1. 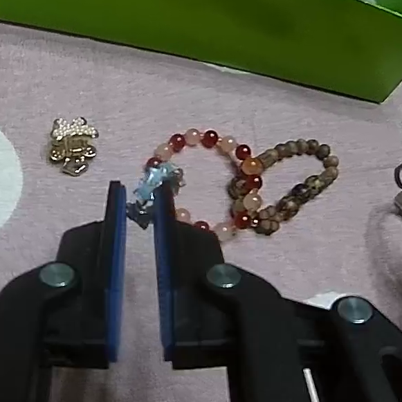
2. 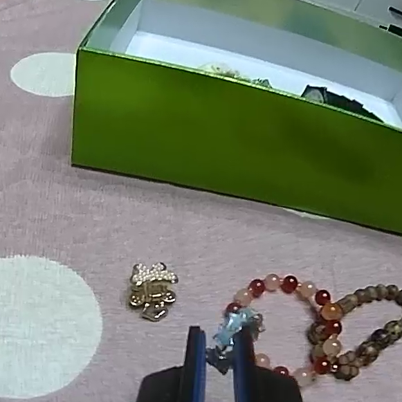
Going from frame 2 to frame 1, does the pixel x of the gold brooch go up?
no

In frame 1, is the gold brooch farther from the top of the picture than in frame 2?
no

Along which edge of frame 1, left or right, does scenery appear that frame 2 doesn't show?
right

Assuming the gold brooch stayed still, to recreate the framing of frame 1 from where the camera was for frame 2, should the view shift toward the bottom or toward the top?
toward the bottom

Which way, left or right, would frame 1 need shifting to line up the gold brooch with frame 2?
right

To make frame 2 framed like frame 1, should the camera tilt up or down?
down

